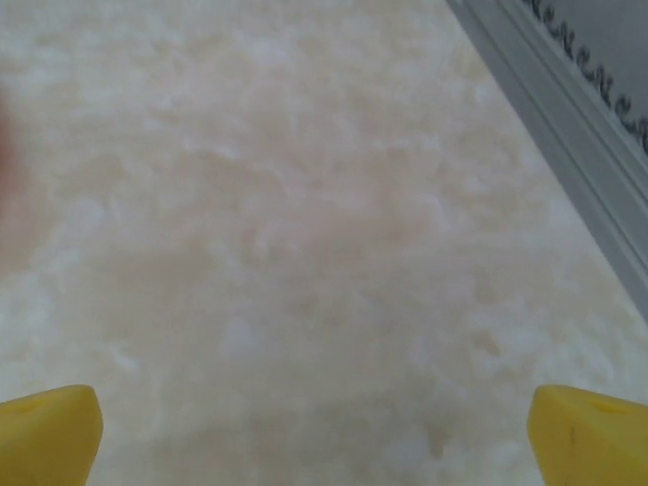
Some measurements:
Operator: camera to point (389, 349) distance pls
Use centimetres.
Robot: It's 19.2 cm away.
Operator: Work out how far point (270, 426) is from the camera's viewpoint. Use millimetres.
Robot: Depth: 172 mm.
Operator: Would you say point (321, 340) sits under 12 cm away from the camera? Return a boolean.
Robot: false
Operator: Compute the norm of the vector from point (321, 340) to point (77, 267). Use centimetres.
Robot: ~11.6 cm
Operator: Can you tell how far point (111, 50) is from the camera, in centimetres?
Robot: Close to 27.3 cm.
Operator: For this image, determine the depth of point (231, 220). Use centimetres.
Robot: Roughly 21.8 cm.
